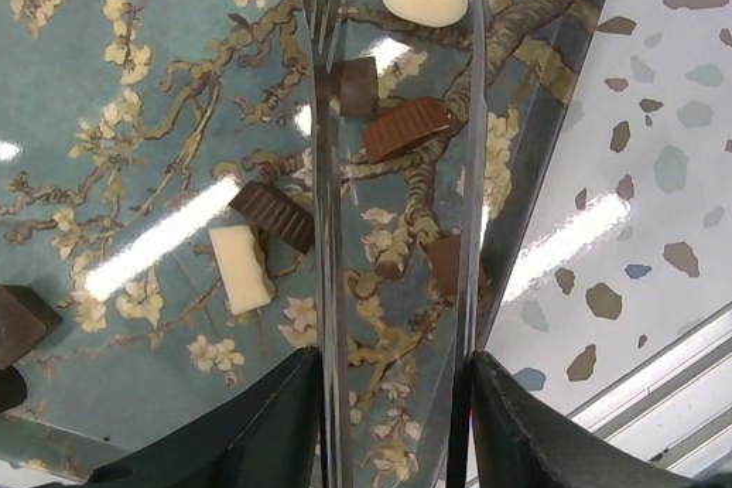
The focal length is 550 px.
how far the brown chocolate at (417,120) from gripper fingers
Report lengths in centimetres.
10.4cm
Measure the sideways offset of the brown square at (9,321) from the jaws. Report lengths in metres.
Left by 0.161m
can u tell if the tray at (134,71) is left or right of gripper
Left
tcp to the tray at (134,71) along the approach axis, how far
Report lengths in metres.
0.134m
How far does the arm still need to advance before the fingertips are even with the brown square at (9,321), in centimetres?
5.3cm
